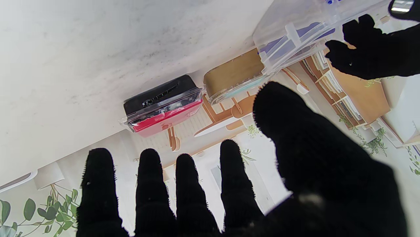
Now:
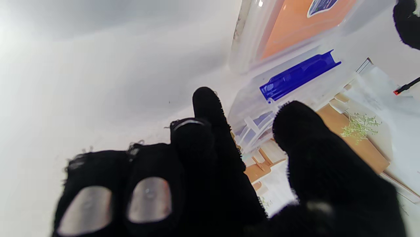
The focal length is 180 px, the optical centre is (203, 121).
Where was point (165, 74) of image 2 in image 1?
out of view
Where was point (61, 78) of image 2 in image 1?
out of view
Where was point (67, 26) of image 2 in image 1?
out of view
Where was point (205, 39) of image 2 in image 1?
out of view
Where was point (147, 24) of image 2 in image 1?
out of view
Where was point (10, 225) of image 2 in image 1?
[8, 120]
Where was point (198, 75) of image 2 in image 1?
out of view
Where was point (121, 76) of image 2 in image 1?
out of view
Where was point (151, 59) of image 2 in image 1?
out of view
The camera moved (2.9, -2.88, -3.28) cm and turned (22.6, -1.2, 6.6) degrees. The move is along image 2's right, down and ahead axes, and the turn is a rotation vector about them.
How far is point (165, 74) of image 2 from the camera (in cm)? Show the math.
Same point in image 1: out of view, so can't triangulate
Depth ≈ 16.4 cm
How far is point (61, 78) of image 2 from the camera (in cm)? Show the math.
Same point in image 1: out of view, so can't triangulate
Depth ≈ 11.6 cm
